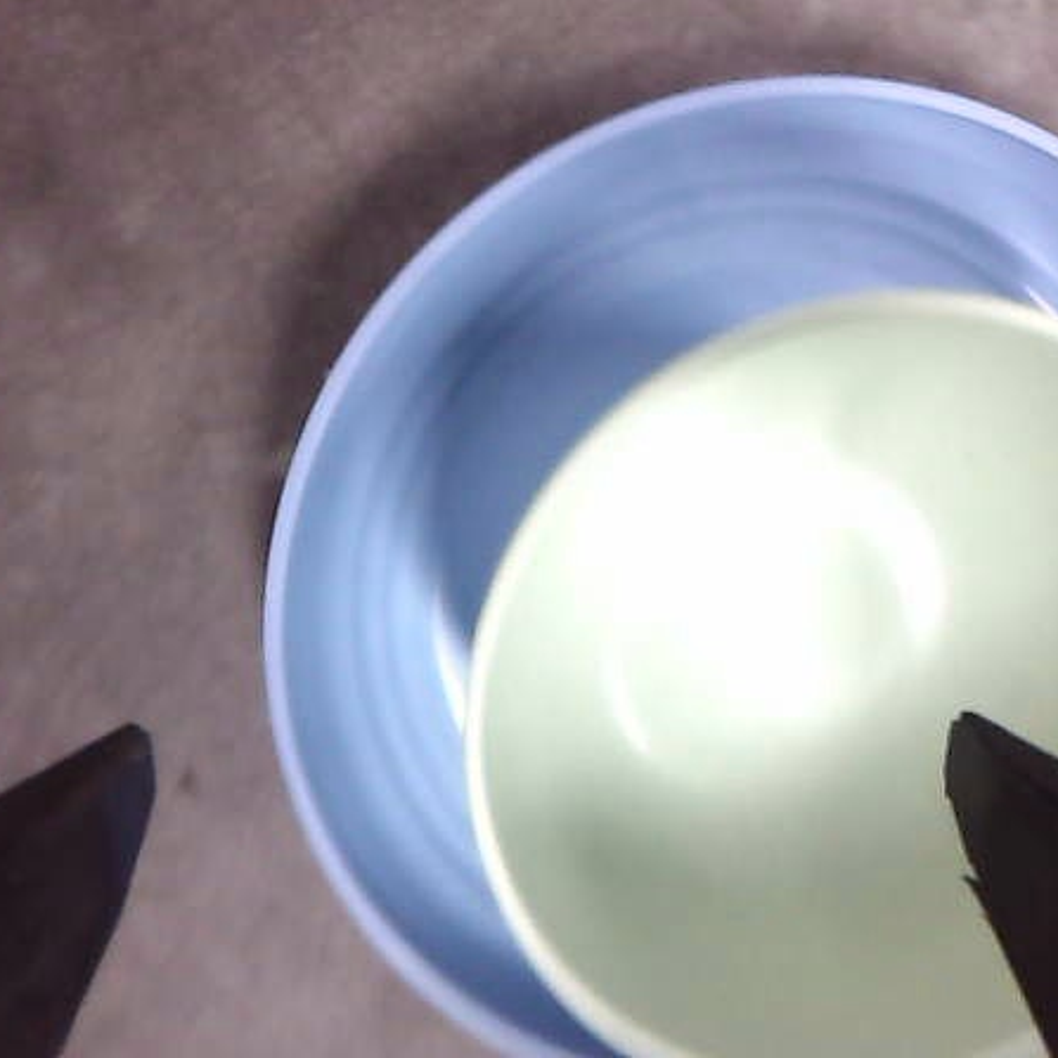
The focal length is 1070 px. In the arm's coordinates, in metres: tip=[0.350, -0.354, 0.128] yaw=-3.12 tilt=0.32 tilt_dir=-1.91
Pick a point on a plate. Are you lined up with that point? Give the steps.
Plate: at (396, 538)
Going straight down, the gripper lands at: (526, 657)
Gap right in the picture ≈ -0.022 m
Gap up in the picture ≈ 0.015 m
Picture right, in the arm's axes = (cos(yaw), sin(yaw)) = (cos(-3.12), sin(-3.12)) = (-1.000, -0.022)
Picture up, in the arm's axes = (-sin(yaw), cos(yaw)) = (0.022, -1.000)
Move = gap right * picture right + gap up * picture up = -0.022 * (-1.000, -0.022) + 0.015 * (0.022, -1.000) = (0.022, -0.015) m
Goal = tip + move = (0.350, -0.354) + (0.022, -0.015) = (0.372, -0.369) m
Length of the move = sqrt(0.022^2 + (-0.015)^2) = 0.027 m
Lined up (within 0.02 m)? 0.027 >= 0.02, so no
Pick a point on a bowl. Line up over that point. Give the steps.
Bowl: at (860, 680)
Going straight down, the gripper lands at: (526, 657)
Gap right in the picture ≈ 0.074 m
Gap up in the picture ≈ -0.017 m
Picture right, in the arm's axes = (cos(yaw), sin(yaw)) = (cos(-3.12), sin(-3.12)) = (-1.000, -0.022)
Picture up, in the arm's axes = (-sin(yaw), cos(yaw)) = (0.022, -1.000)
Move = gap right * picture right + gap up * picture up = 0.074 * (-1.000, -0.022) + (-0.017) * (0.022, -1.000) = (-0.074, 0.015) m
Goal = tip + move = (0.350, -0.354) + (-0.074, 0.015) = (0.276, -0.339) m
Length of the move = sqrt((-0.074)^2 + 0.015^2) = 0.076 m
Lined up before moving (within 0.02 m)? 0.076 >= 0.02, so no
